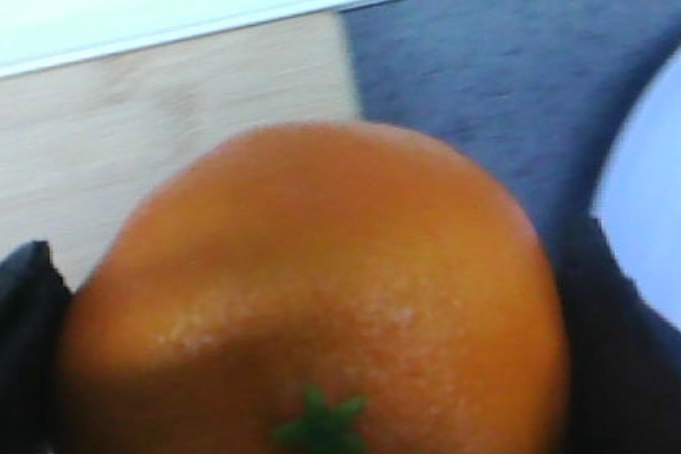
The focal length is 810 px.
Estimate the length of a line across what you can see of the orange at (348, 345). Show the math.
Real size ~ 6.2 cm
Endpoints: (60, 345), (565, 345)
Size in pixels = 565 - 60 = 505 px
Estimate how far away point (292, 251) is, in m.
0.091
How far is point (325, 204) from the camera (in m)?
0.095
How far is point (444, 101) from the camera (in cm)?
25.4
